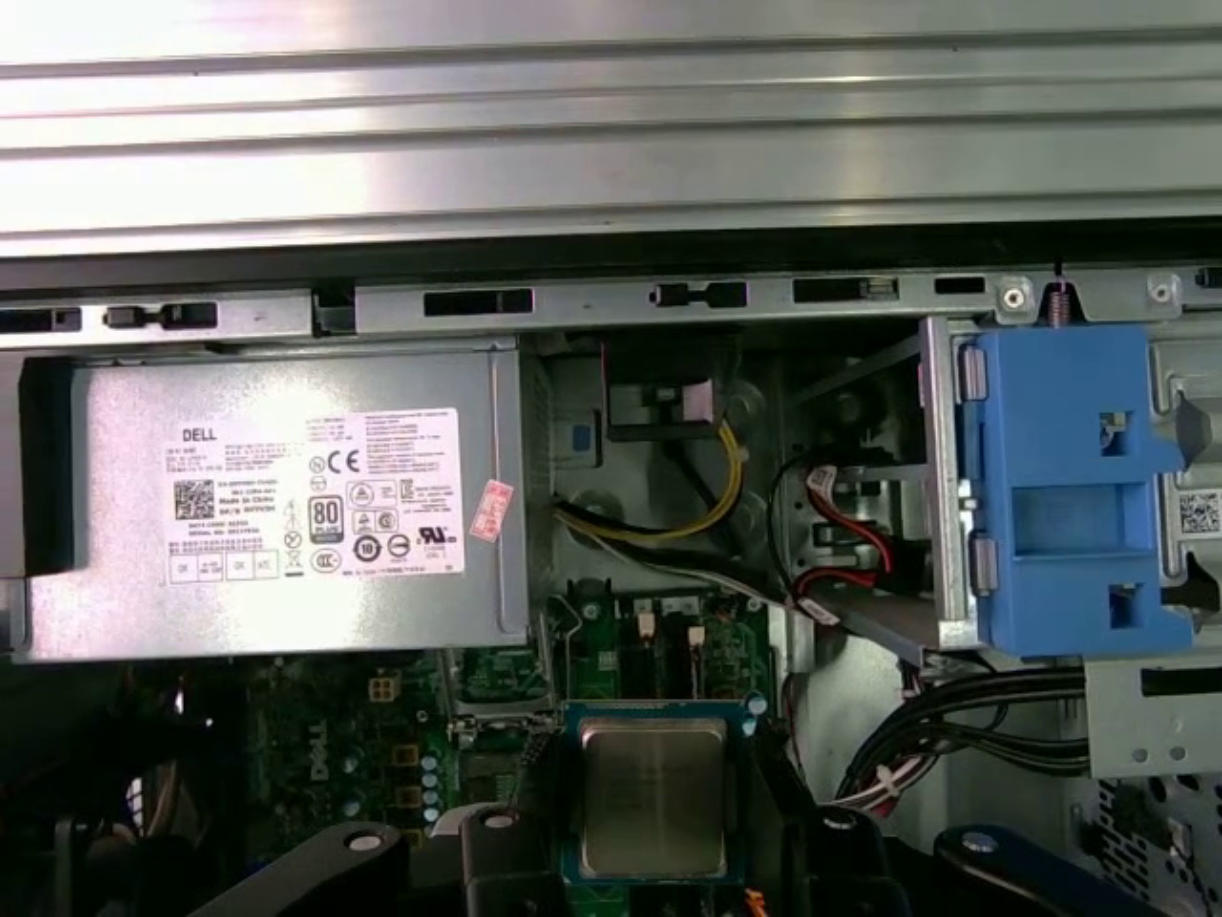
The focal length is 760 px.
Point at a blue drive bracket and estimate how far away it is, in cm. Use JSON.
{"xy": [1060, 488], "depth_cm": 19.0}
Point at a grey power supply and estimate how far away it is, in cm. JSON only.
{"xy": [270, 497], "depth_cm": 19.5}
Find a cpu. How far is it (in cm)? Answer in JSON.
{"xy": [653, 791], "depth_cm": 15.6}
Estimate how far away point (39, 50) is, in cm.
35.6
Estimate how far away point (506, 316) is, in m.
0.188
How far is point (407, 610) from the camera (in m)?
0.195
